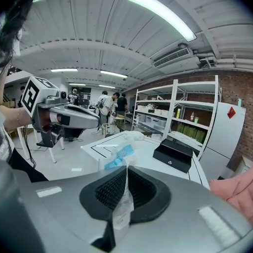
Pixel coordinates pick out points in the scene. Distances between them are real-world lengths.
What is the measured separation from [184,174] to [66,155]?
198.8cm

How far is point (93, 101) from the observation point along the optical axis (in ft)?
18.725

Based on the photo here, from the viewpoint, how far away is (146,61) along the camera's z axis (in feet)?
6.556

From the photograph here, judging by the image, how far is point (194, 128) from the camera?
4.527 ft

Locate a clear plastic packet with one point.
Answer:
(122, 200)

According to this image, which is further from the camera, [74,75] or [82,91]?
[82,91]

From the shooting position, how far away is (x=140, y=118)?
2.999m

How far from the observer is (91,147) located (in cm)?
49.2

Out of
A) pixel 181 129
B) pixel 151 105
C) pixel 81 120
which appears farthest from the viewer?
pixel 151 105

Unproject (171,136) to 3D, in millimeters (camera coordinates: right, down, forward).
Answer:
(1146, 241, 1707)

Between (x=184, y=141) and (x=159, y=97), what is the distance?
156.2 cm

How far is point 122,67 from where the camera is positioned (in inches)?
113.96

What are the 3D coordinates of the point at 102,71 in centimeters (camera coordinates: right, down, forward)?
(-101.2, -237.0, 272.1)

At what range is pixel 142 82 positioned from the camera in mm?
4072

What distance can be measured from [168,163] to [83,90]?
706.0cm

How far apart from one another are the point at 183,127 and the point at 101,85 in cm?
578.7

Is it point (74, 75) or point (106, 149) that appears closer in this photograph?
point (106, 149)

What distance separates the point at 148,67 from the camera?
101.59 inches
